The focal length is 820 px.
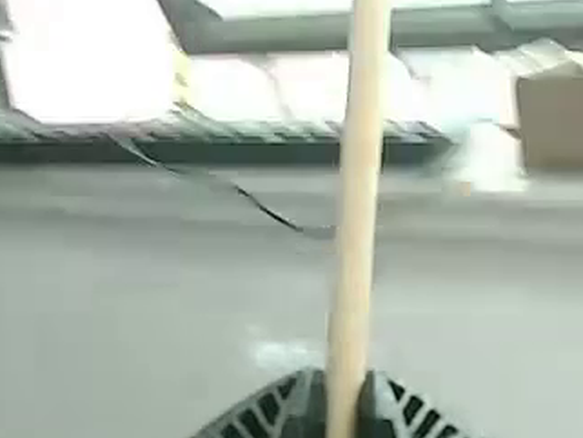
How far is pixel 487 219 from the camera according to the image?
437 millimetres

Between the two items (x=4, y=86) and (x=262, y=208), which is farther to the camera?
(x=4, y=86)

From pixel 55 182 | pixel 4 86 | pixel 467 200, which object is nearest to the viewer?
pixel 467 200

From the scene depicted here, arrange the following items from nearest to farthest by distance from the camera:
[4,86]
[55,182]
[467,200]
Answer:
[467,200] < [55,182] < [4,86]

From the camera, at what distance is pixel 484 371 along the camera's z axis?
471 mm

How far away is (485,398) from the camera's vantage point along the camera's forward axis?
1.557ft

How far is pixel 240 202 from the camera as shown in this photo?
0.498m

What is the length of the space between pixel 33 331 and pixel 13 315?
20 mm

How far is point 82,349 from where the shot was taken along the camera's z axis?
613 millimetres

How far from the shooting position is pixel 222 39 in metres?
0.672

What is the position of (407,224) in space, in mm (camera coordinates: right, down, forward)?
(66, 3, 464)

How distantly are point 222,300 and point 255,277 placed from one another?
32mm

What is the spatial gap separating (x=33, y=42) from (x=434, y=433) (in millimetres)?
723

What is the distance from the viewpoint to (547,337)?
447 mm

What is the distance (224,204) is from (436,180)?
13.6cm

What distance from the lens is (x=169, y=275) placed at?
0.558 metres

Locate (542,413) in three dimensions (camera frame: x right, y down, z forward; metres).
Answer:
(0.145, 0.113, 0.460)

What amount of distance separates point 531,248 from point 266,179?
158mm

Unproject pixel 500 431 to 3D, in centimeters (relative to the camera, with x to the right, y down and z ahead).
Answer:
(12.4, 12.7, 47.5)

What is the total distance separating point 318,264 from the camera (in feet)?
1.650

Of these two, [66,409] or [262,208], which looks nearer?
[262,208]

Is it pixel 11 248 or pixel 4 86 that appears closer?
pixel 11 248

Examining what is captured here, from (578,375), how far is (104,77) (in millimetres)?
486
